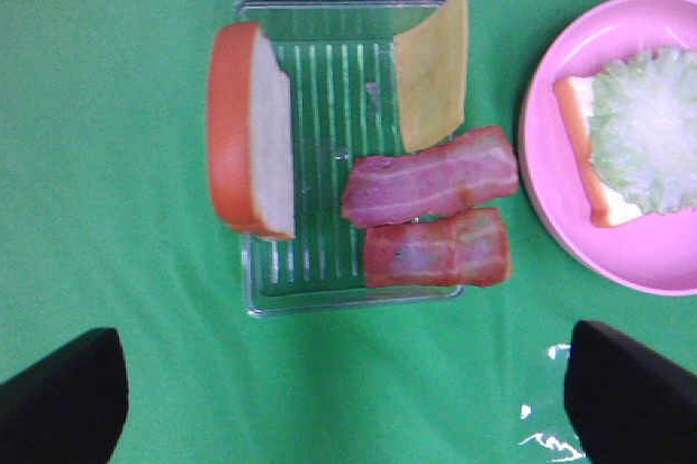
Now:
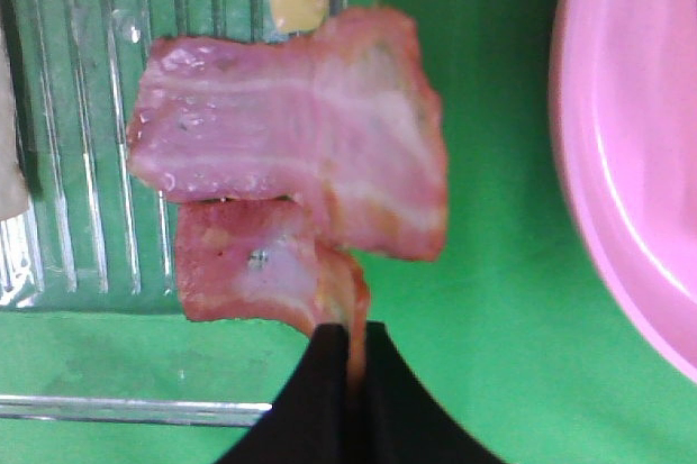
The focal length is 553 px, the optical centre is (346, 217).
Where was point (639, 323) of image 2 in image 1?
[574, 251]
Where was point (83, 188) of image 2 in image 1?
[316, 230]
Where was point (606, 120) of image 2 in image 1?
[542, 179]
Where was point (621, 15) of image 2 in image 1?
[539, 138]
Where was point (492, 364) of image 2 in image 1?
[514, 300]
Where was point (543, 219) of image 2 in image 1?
[524, 225]
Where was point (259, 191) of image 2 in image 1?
[403, 218]
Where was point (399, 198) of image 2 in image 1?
[497, 180]
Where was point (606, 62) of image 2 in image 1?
[537, 156]
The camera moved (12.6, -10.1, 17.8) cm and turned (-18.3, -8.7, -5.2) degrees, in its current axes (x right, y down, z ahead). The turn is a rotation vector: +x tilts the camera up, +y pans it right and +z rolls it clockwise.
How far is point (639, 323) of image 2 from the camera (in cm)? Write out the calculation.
Match in image 1: (574, 251)
Lens distortion: small
Without the rotation = (574, 251) rotated by (18.3, 8.7, 5.2) degrees = (692, 94)
Shift in y = 94 − 323 = -229 px
Pixels from centre = 94 − 217 = -123 px
Depth = (focal length × move down − pixels from centre × move ahead) / shift = (553 × (-10.1) − (-123) × 17.8) / (-229) = (-5585.3 − (-2189.4)) / (-229) = -3395.9 / (-229) = 14.8 cm
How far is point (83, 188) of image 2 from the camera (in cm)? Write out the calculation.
Match in image 1: (316, 230)
Lens distortion: small
Without the rotation = (316, 230) rotated by (18.3, 8.7, 5.2) degrees = (409, 49)
Shift in x = 409 − 83 = 326 px
Pixels from centre = 409 − 346 = 63 px
Depth = (focal length × move right − pixels from centre × move ahead) / shift = (553 × 12.6 − 63 × 17.8) / 326 = (6967.8 − 1121.4) / 326 = 5846.4 / 326 = 17.9 cm
